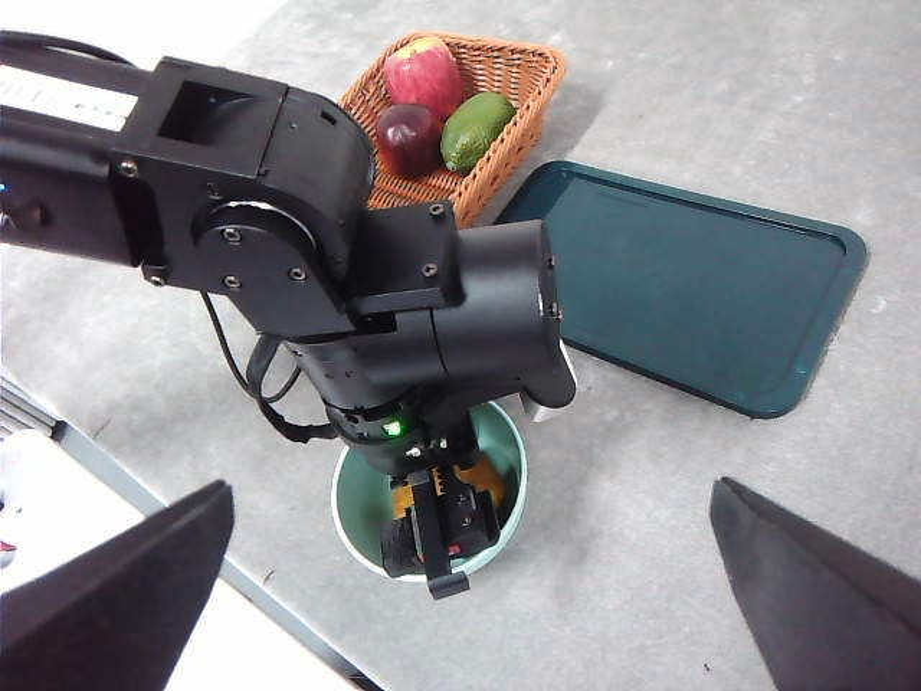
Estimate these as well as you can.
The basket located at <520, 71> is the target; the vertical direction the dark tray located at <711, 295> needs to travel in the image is up.
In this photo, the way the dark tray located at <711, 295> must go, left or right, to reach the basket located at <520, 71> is left.
